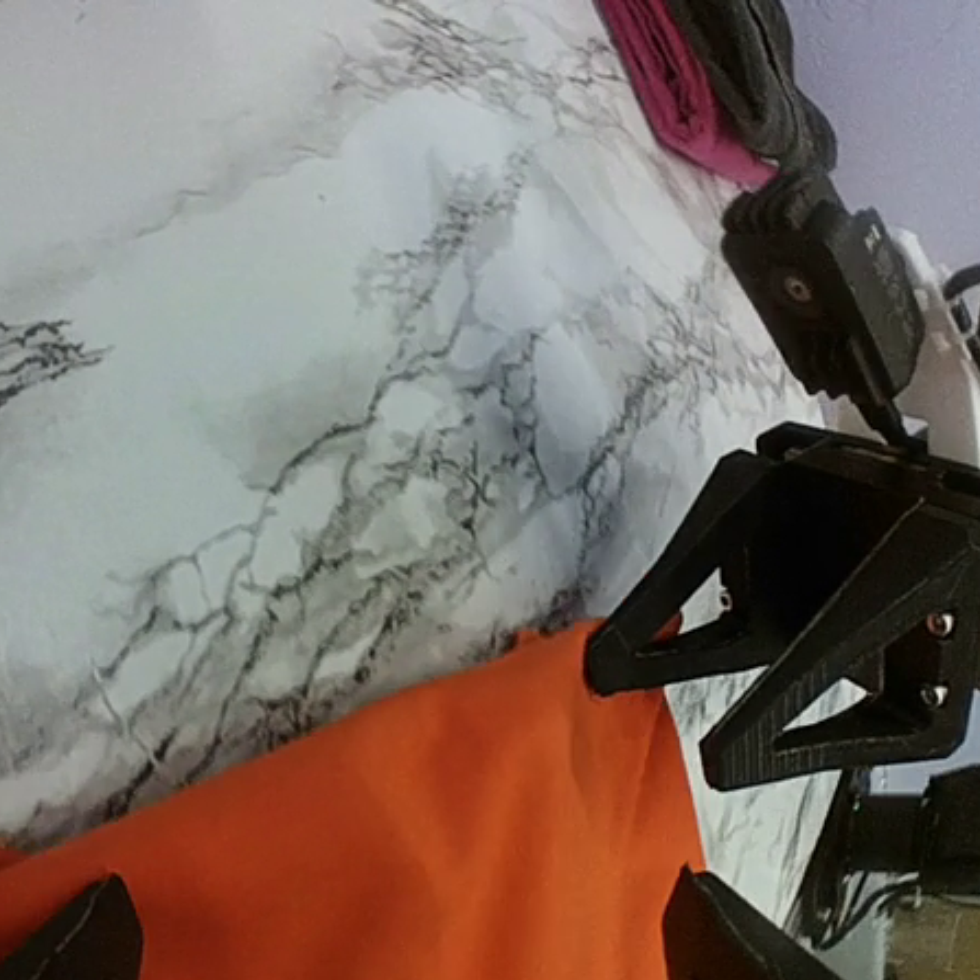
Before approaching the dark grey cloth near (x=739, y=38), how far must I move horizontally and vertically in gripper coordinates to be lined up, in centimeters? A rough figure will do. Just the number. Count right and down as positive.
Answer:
(18, -20)
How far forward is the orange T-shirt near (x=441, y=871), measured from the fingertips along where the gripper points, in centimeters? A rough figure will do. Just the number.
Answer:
4
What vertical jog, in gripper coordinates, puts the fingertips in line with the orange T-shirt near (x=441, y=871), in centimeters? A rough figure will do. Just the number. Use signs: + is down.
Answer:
4
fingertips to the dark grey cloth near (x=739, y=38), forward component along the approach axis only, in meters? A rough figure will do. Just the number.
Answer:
0.32
